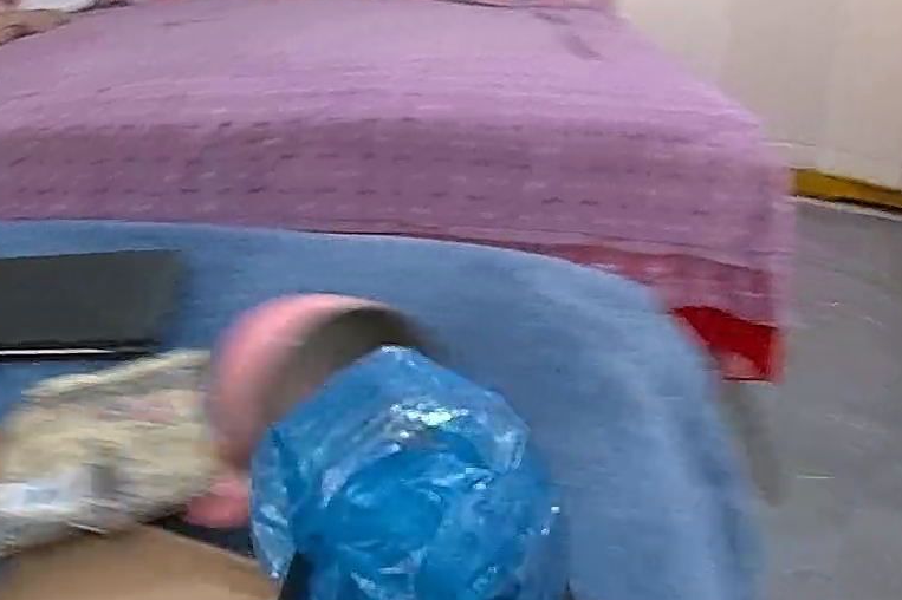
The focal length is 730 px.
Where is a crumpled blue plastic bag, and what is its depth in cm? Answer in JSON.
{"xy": [408, 572], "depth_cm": 9.3}
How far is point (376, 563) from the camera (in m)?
0.094
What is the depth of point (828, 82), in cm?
202.6
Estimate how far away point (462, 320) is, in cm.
36.2
